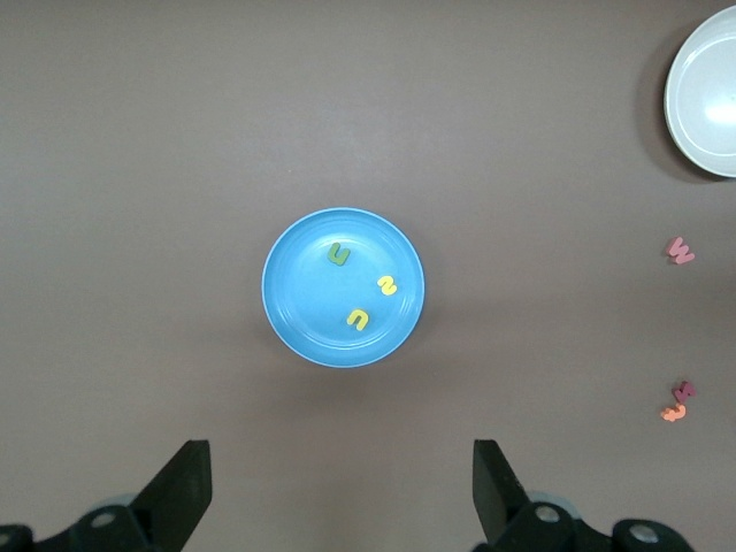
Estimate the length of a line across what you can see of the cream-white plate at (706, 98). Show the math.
Physical size ~ 16.0 cm
Edge pixels: (699, 25), (699, 167)
Size in the image = 167 - 25 = 142 px
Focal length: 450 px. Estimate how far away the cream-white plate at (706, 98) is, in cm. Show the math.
Distance from the camera = focal length * physical size / size in the image = 450 * 16.0 / 142 = 50.7 cm
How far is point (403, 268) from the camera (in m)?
0.554
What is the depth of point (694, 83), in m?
0.536
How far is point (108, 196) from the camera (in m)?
0.539
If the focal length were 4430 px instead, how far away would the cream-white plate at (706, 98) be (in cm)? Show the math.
Distance from the camera = focal length * physical size / size in the image = 4430 * 16.0 / 142 = 499.2 cm
